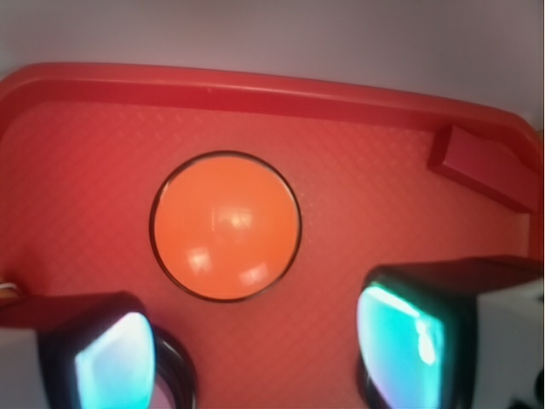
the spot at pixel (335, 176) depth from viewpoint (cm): 18.0
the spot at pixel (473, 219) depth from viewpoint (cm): 19.0
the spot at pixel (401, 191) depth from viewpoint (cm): 18.4
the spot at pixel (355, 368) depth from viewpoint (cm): 17.7
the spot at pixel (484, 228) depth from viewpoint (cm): 19.1
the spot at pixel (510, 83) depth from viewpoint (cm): 15.7
